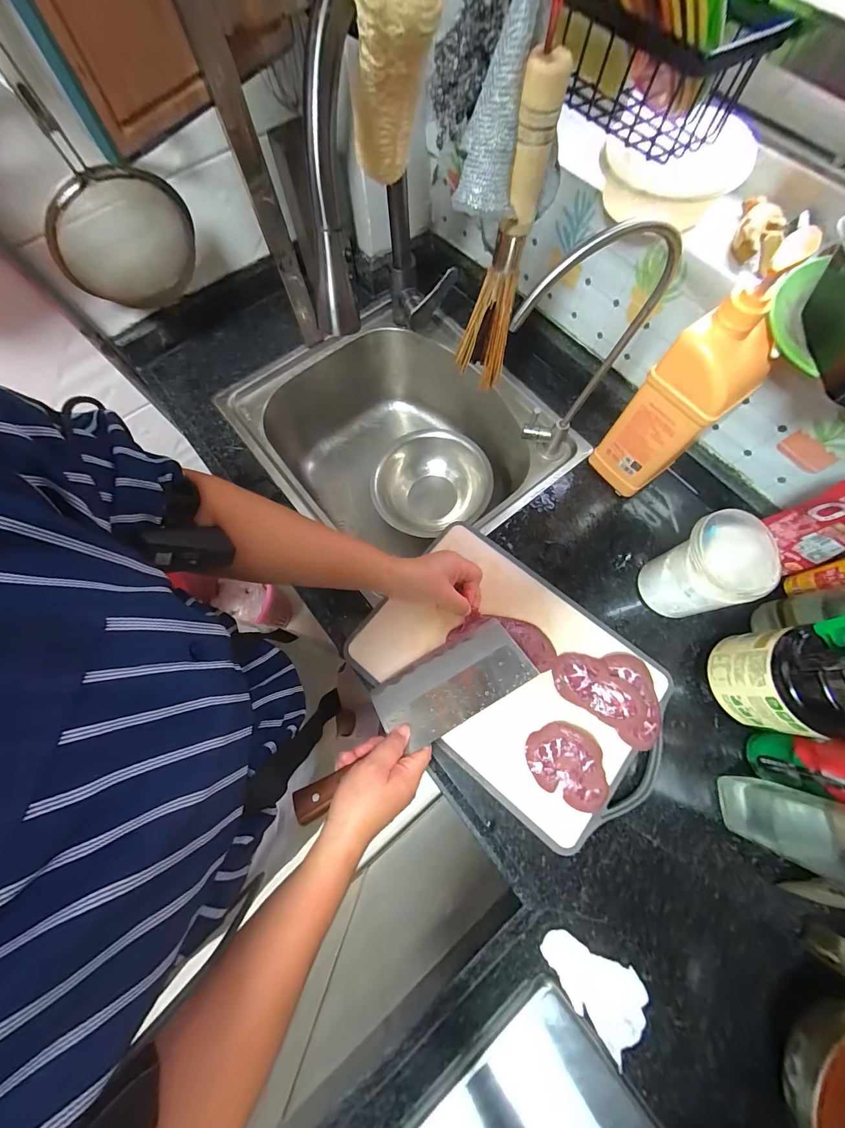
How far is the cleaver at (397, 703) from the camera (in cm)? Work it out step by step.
Edges: (294, 798), (522, 650)
True size parallel to the image plane ≈ 29.8 cm
Size in the image = sqrt((522 - 294)^2 + (798 - 650)^2) = 272 px
Focal length ≈ 370 px
Distance from the camera = focal length * true size / size in the image = 370 * 29.8 / 272 = 40.5 cm
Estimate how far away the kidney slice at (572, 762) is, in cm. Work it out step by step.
Edges: (569, 723), (569, 806)
True size parallel to the image plane ≈ 9.1 cm
Size in the image = 806 - 723 = 83 px
Distance from the camera = focal length * true size / size in the image = 370 * 9.1 / 83 = 40.6 cm
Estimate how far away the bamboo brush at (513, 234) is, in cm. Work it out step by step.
Edges: (559, 46), (481, 384)
True size parallel to the image plane ≈ 33.4 cm
Size in the image = sqrt((559 - 481)^2 + (384 - 46)^2) = 347 px
Distance from the camera = focal length * true size / size in the image = 370 * 33.4 / 347 = 35.6 cm
